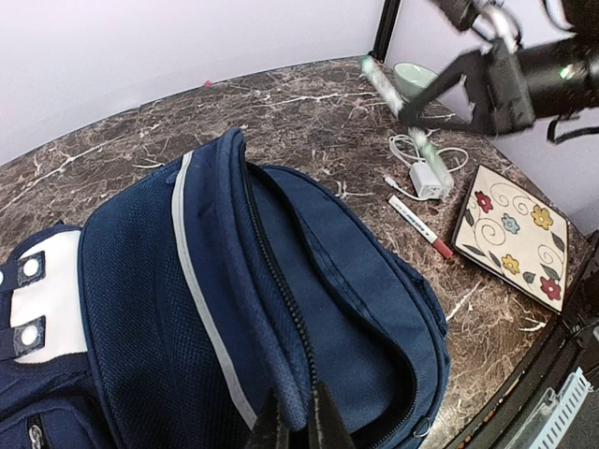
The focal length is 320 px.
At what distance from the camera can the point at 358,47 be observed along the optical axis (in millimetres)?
773

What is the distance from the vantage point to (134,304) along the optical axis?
15.6cm

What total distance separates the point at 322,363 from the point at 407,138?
484 mm

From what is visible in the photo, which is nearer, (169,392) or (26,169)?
(169,392)

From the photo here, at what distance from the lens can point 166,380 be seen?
0.133 metres

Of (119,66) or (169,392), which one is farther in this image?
(119,66)

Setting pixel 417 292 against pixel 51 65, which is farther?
pixel 51 65

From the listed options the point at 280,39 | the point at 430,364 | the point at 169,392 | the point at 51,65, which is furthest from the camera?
the point at 280,39

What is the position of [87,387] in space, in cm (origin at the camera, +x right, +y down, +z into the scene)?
(-11.3, 9.0, 13.7)

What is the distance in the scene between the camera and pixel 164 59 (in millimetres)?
534

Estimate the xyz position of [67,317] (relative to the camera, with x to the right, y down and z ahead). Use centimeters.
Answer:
(-13.7, 5.6, 15.9)

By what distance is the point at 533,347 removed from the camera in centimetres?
31.7

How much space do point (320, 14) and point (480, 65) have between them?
0.592 meters

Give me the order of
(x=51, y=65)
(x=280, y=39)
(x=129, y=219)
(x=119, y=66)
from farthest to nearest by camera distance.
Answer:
1. (x=280, y=39)
2. (x=119, y=66)
3. (x=51, y=65)
4. (x=129, y=219)

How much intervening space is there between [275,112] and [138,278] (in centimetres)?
45.4

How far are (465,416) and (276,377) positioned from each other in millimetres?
317

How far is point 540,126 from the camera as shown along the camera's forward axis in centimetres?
51.0

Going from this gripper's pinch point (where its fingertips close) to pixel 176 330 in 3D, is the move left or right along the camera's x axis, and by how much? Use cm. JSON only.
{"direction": "left", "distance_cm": 5.9}

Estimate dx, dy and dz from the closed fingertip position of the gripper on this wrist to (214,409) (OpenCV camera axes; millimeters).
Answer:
(-37, 29, 33)

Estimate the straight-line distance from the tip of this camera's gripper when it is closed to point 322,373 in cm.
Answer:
7.4

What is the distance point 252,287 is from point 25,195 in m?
0.517

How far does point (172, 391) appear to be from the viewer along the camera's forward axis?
13.1 centimetres

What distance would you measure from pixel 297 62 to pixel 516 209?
581mm

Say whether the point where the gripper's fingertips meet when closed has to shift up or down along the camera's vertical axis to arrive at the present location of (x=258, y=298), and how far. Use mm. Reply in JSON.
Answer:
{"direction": "up", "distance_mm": 32}

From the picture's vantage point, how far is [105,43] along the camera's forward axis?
0.443 m

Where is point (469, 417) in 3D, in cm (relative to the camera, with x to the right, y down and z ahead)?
(19.3, 20.8, 26.8)

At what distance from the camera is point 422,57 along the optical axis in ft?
2.351
